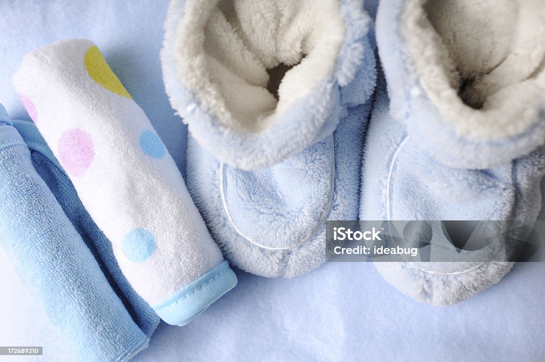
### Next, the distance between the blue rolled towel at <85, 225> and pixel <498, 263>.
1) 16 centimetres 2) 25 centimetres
1

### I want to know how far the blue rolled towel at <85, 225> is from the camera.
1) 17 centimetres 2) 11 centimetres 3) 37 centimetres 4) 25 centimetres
4

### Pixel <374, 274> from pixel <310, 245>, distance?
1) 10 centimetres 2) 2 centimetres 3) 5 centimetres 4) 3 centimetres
4

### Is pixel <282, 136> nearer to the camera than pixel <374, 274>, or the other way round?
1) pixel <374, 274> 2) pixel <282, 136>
2

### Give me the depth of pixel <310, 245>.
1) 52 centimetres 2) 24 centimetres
2

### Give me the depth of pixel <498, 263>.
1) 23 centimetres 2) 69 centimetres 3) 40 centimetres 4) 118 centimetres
1

